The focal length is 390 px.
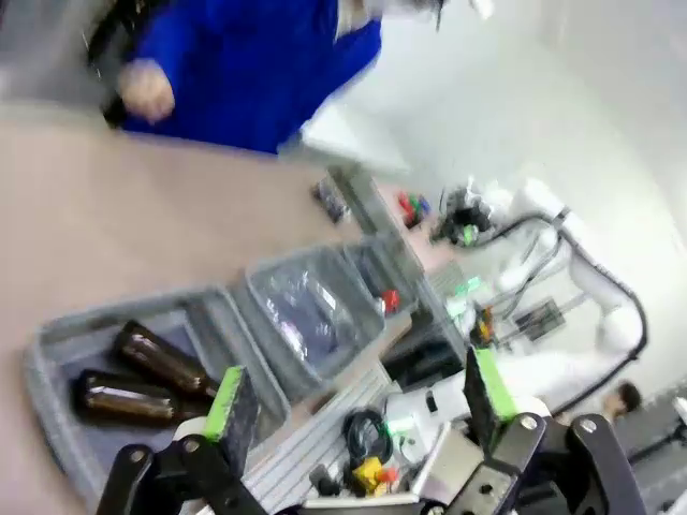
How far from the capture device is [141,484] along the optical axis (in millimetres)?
75

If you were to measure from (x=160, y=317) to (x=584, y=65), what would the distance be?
3.54 meters

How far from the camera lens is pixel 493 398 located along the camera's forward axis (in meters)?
0.11

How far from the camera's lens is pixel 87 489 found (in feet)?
0.82

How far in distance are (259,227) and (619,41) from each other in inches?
109.19

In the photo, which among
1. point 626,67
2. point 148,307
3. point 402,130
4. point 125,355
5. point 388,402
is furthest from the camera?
point 402,130

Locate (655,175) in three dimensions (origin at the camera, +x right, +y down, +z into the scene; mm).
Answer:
(2668, -758, 2535)

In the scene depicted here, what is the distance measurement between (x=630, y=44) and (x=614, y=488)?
9.775 ft

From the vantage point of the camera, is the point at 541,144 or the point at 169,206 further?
the point at 541,144

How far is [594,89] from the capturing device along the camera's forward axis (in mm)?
2677

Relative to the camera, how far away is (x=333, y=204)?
1.10 metres

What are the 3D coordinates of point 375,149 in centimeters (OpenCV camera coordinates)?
(18.8, -72.0, 239.0)

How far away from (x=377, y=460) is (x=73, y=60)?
2.30 meters

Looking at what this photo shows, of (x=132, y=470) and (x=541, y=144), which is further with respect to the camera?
(x=541, y=144)

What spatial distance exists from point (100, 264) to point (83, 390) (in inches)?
7.81

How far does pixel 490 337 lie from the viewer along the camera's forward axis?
2322 millimetres

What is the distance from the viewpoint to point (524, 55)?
2.95 meters

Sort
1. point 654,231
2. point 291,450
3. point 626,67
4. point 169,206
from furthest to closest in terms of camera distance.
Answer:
point 654,231, point 626,67, point 291,450, point 169,206

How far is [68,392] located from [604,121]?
3.69 meters

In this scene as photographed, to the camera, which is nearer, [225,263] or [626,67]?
[225,263]

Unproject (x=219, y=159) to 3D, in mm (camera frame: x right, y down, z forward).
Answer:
(-276, -229, 805)

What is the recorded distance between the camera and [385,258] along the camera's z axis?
111.2cm

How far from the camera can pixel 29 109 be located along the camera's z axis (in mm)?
1191
